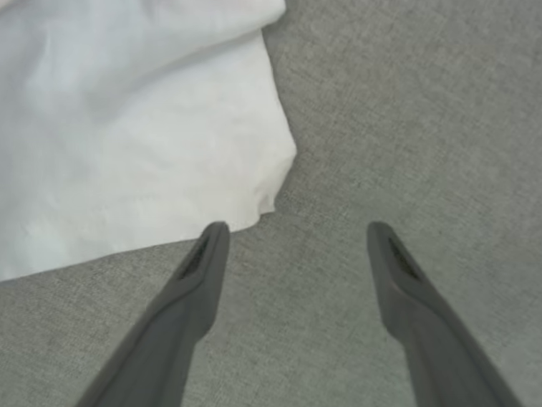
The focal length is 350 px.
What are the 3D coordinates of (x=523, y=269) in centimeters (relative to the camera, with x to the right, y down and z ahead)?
(11.5, 3.0, 14.9)

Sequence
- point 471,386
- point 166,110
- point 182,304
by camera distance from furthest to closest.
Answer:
point 166,110, point 182,304, point 471,386

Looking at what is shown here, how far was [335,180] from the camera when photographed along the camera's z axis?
0.138 meters

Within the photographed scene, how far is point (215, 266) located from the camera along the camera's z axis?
95 millimetres

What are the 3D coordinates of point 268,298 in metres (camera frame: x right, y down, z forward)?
(-0.001, 0.039, 0.145)

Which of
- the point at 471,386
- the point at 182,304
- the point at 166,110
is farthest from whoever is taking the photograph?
the point at 166,110

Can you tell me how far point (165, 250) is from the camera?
0.140 meters

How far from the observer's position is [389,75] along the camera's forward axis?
0.134 meters

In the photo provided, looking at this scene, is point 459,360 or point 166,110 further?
point 166,110

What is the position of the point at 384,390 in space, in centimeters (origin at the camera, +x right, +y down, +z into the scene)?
(5.2, 8.6, 15.5)

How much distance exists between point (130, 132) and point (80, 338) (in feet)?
0.287

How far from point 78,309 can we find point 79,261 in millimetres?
21

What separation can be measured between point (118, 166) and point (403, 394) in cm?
15.9

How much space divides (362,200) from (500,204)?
0.062m

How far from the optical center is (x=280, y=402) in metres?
0.154

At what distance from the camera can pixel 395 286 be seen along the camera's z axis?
0.261 feet

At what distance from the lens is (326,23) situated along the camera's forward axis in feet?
0.430

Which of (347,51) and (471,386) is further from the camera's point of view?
(347,51)

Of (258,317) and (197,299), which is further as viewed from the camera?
(258,317)

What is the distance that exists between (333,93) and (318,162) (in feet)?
0.088

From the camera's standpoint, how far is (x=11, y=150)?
13.0 cm

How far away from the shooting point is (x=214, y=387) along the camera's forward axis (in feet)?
0.498

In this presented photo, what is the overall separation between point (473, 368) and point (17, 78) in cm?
15.9
